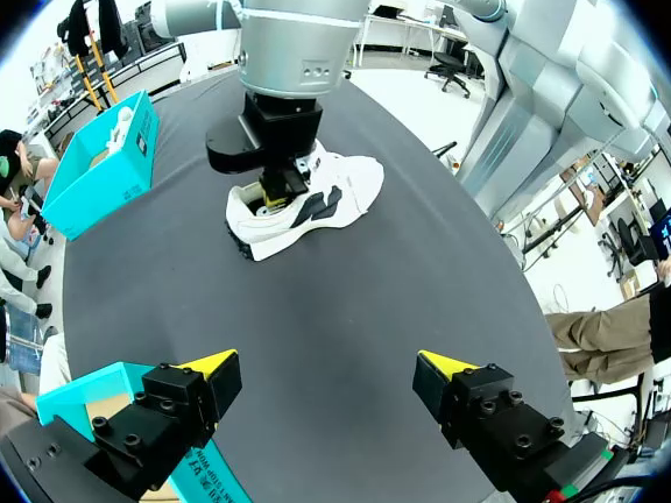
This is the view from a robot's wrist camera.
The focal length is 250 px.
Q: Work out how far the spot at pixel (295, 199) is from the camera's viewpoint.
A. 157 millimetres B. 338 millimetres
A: B
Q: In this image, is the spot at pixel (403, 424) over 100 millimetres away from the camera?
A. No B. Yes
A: B
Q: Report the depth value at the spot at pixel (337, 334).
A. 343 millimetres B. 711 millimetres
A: A
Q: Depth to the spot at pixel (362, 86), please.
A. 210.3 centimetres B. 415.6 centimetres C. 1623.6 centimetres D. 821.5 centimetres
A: A
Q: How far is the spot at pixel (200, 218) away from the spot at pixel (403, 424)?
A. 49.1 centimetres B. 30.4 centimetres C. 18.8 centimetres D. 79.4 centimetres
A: A
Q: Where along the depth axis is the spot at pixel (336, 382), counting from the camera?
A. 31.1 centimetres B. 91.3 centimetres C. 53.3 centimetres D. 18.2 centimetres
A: A
